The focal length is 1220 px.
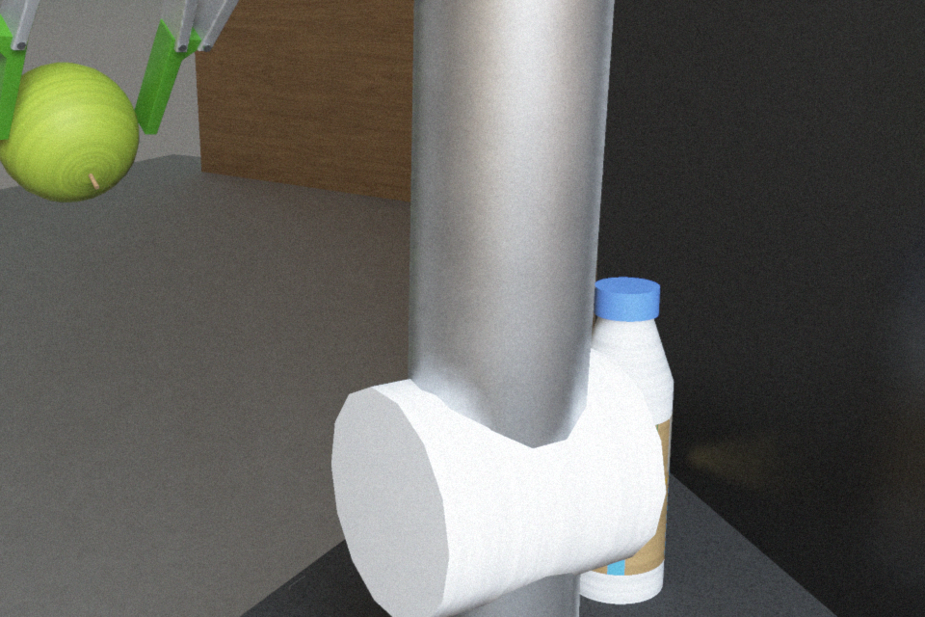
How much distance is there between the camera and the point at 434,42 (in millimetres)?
297

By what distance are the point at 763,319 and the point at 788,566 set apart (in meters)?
0.124

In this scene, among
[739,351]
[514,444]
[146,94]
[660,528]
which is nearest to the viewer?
[514,444]

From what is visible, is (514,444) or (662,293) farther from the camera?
(662,293)

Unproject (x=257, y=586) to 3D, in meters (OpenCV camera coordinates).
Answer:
(-0.364, 0.494, 2.161)

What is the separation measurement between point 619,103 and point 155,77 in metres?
0.279

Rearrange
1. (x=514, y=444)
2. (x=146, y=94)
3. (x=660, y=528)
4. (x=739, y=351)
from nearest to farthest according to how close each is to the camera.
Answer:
(x=514, y=444), (x=660, y=528), (x=739, y=351), (x=146, y=94)

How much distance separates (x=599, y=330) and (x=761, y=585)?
0.513 feet

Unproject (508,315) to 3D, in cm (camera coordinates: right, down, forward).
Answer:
(1.2, 0.2, 30.9)

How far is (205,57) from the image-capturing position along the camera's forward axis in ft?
20.069

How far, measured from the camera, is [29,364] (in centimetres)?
332.9

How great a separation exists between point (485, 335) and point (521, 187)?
1.57 inches

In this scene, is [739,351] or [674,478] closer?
[739,351]

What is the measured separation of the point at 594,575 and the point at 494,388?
292mm

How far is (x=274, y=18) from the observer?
18.995 ft

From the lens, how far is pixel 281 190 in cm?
582.3

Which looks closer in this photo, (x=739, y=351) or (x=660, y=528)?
(x=660, y=528)

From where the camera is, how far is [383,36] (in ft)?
17.815

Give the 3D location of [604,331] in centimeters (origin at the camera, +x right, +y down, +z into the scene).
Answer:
(6.5, 1.0, 55.8)

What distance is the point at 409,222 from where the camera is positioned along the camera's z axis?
5133 mm

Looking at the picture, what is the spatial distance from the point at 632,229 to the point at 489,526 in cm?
46.3

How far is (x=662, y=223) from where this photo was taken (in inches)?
28.03

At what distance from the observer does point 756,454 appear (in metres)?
0.629
